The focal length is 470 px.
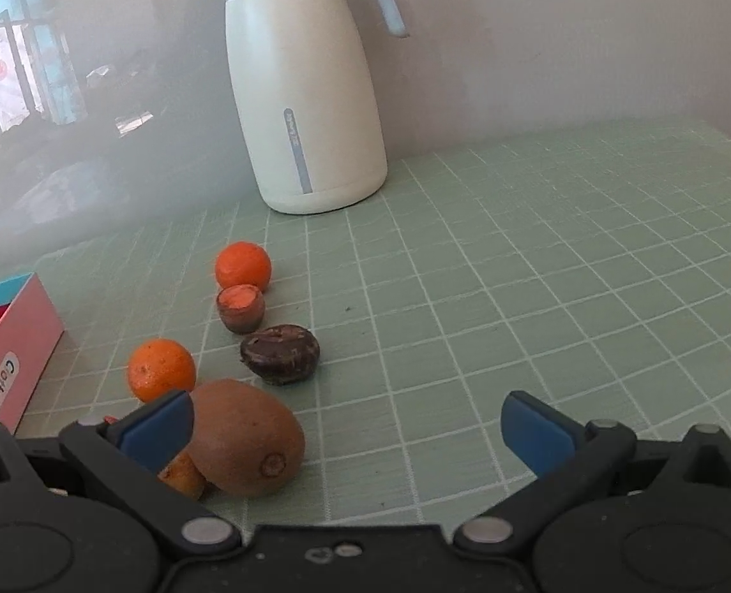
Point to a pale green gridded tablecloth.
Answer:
(584, 264)

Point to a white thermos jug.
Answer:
[306,73]

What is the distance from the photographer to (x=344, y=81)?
0.372 metres

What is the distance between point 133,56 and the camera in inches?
17.02

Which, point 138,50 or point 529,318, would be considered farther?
point 138,50

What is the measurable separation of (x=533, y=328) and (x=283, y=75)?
0.909ft

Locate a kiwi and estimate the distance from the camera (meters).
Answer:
[247,437], 0.172 meters

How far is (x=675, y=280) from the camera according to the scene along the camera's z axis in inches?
9.99

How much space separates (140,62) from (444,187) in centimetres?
35.9

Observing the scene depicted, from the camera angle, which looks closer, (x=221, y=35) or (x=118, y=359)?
(x=118, y=359)

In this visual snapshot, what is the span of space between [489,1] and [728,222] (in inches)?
13.36

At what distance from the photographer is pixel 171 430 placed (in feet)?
0.365

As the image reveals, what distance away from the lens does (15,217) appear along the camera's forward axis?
50.3 centimetres

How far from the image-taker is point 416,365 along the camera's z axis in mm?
245

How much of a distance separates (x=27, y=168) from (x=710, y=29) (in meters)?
0.943

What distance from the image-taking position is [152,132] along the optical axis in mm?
482

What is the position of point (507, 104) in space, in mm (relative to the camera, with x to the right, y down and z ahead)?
(166, -221, 502)

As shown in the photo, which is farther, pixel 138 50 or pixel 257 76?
pixel 138 50

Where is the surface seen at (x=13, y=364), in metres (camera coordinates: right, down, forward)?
(-0.238, 0.048, 0.256)

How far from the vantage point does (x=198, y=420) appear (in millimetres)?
180
